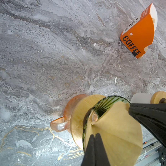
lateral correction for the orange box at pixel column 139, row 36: Right.
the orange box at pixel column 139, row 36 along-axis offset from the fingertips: 29.2 cm.
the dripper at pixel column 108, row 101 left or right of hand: Right.
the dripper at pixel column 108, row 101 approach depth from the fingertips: 5.0 cm.
